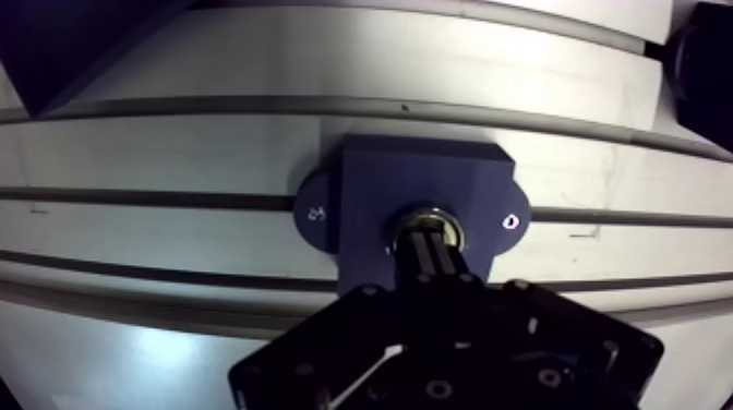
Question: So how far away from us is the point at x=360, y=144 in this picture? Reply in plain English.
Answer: The point at x=360, y=144 has a depth from the camera of 6.9 inches.

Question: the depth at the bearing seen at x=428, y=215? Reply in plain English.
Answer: The bearing seen at x=428, y=215 has a depth from the camera of 6.9 inches.

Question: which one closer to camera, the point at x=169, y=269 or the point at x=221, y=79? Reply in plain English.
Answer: In this photo, of the point at x=169, y=269 and the point at x=221, y=79, the one closer to the camera is the point at x=221, y=79.

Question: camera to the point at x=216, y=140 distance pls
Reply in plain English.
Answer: Looking through the camera, the point at x=216, y=140 is about 7.5 inches away.

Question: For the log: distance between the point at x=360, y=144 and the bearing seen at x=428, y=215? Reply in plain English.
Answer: The distance of the point at x=360, y=144 from the bearing seen at x=428, y=215 is about 1.6 inches.

